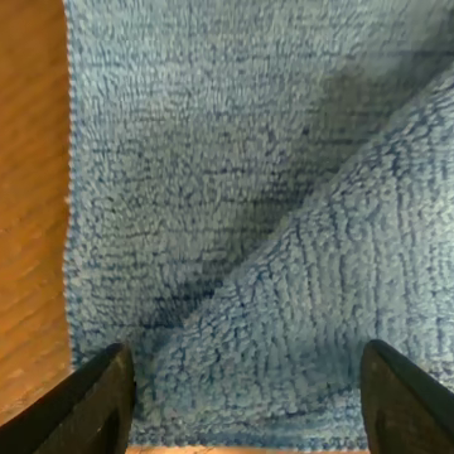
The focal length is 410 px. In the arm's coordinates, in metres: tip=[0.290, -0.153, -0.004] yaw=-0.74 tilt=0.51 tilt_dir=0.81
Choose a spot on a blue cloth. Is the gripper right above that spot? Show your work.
Blue cloth: at (362, 162)
Where the gripper would land: (241, 375)
Gap right in the image ~ 0.026 m
Gap up in the image ~ 0.048 m
Image right, in the arm's axes = (cos(yaw), sin(yaw)) = (cos(-0.74), sin(-0.74)) = (0.738, -0.674)
Image up, in the arm's axes = (-sin(yaw), cos(yaw)) = (0.674, 0.738)
Move = gap right * image right + gap up * image up = 0.026 * (0.738, -0.674) + 0.048 * (0.674, 0.738) = (0.052, 0.018) m
Target = tip + move = (0.290, -0.153) + (0.052, 0.018) = (0.342, -0.135) m
Distance to move = sqrt(0.052**2 + 0.018**2) = 0.055 m
Lined up (within 0.02 m)? 0.055 >= 0.02, so no
